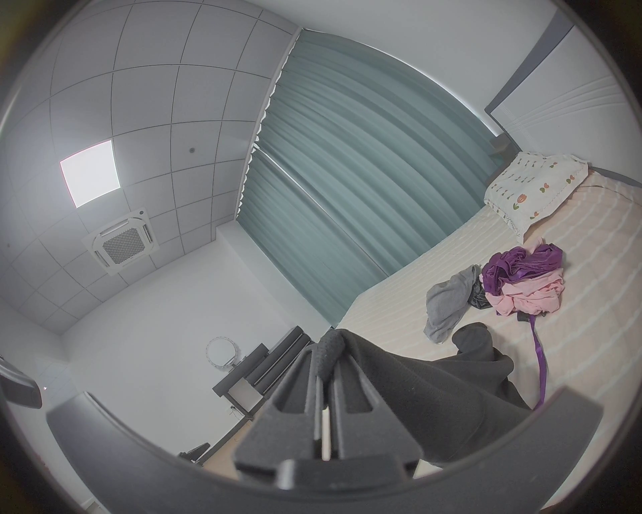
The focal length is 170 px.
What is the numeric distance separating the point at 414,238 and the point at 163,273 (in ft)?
12.78

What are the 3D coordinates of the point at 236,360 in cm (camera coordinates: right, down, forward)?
(-134.1, 165.2, 236.1)

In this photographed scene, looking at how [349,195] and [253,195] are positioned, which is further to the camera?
[253,195]

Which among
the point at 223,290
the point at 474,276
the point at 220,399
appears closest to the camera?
the point at 474,276

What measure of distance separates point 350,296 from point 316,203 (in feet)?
4.46

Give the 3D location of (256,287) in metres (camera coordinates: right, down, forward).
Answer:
(-1.156, 0.556, 3.015)

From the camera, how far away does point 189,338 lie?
2189 mm

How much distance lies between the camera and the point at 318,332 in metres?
2.90

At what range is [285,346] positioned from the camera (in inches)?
99.66

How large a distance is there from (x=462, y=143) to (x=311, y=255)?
217.4 centimetres

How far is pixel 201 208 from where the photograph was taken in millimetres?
2362

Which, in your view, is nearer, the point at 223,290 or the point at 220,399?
the point at 220,399

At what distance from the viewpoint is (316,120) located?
155.2 cm

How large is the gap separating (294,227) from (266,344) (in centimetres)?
200.5

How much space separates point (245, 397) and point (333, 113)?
3.84m

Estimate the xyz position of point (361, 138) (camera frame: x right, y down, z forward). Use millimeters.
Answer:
(388, -1120, 1421)

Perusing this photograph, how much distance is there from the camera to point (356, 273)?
2203mm

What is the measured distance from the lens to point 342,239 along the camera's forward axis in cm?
208.9

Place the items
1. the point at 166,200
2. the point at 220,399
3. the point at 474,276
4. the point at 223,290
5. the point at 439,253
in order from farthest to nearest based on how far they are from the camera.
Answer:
the point at 223,290
the point at 220,399
the point at 166,200
the point at 439,253
the point at 474,276

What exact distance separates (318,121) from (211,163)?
4.883 ft

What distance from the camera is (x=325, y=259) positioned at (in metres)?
2.41

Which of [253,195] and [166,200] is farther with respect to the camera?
[253,195]

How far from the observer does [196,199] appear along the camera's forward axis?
214.2 cm
